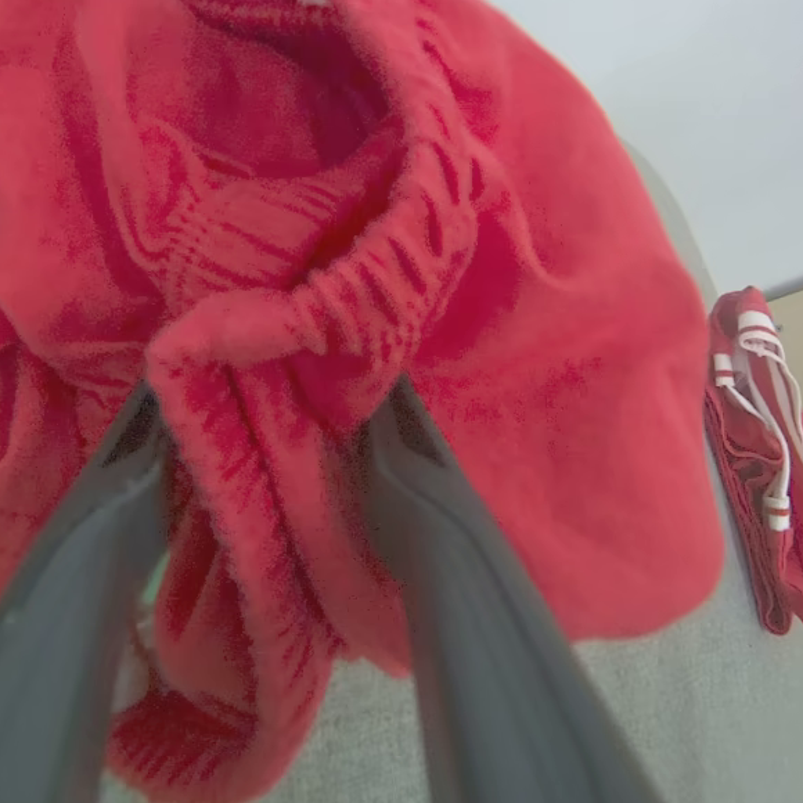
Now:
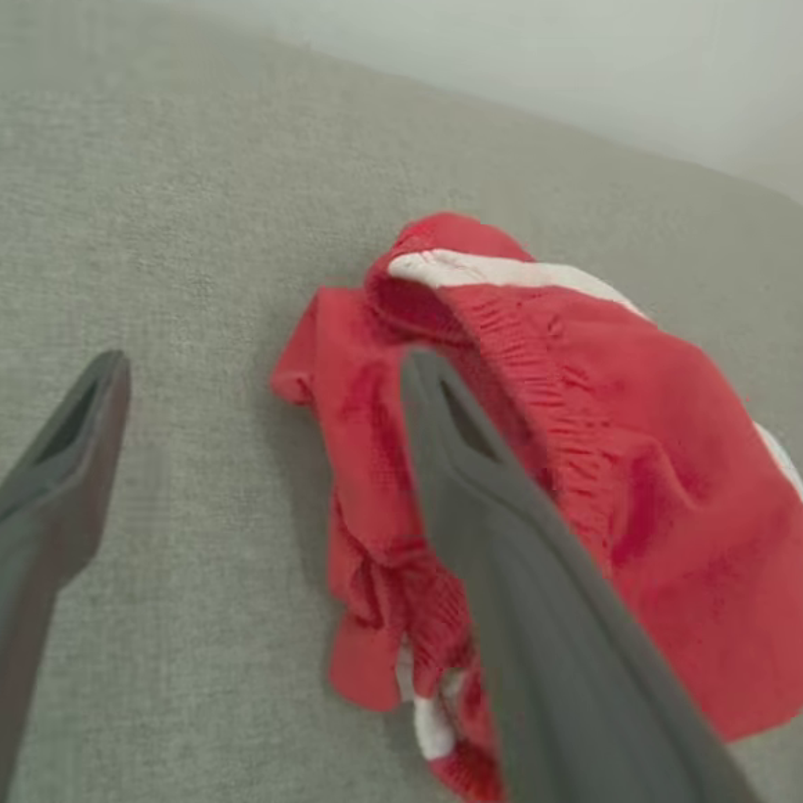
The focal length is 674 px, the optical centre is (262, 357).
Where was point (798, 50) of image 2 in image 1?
out of view
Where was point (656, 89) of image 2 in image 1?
[527, 5]
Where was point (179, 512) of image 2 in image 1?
out of view
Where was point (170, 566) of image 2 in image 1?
out of view
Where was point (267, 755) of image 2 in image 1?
out of view
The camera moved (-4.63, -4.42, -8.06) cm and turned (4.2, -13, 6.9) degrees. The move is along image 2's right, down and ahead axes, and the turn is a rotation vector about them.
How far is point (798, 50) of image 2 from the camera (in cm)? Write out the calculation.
Same point in image 1: out of view, so can't triangulate
Depth: about 56.7 cm
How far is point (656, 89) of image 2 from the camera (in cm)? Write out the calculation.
Same point in image 1: (527, 5)
Lens distortion: small
Without the rotation = (527, 5) rotated by (-4.2, 13, -6.9) degrees = (661, -11)
Disparity in y = -11 - 89 = -100 px
Pixels from centre = -11 - 357 = -368 px
Depth = (focal length * move down - pixels from centre * move ahead) / disparity = (674 * (-4.42) - (-368) * (-8.06)) / (-100) = (-2979.08 - 2966.08) / (-100) = -5945.16 / (-100) = 59.5 cm
